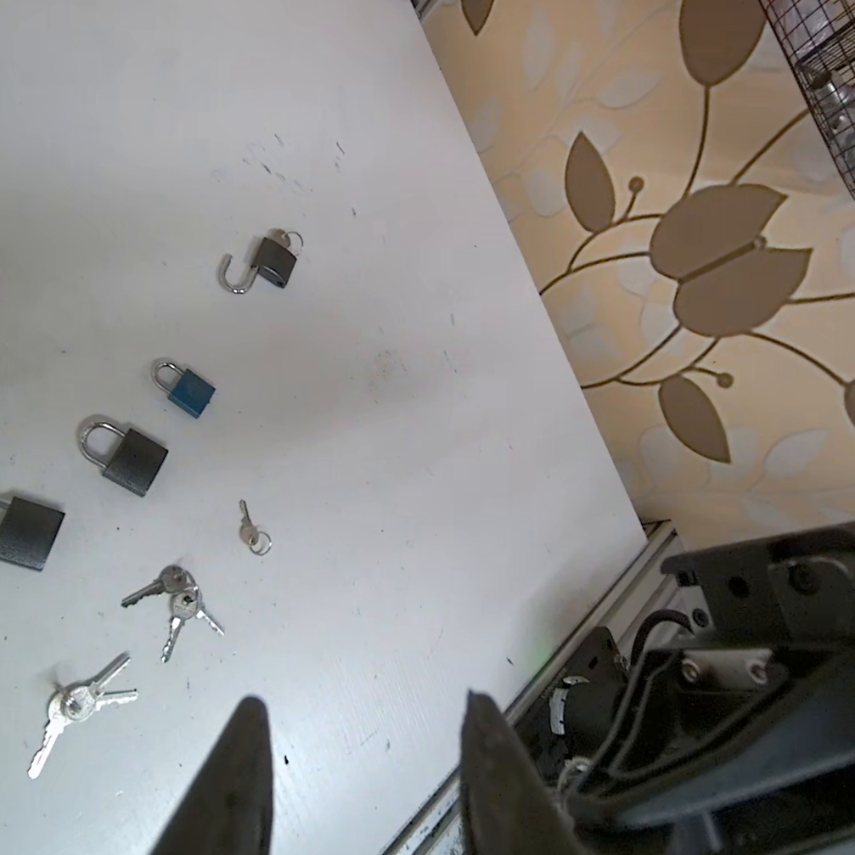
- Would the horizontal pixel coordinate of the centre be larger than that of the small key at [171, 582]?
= yes
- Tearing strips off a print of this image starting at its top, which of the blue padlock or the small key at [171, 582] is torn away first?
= the blue padlock
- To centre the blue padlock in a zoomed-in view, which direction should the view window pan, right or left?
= left
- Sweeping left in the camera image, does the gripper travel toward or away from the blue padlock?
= toward
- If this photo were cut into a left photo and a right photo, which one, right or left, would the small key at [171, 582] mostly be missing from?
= right
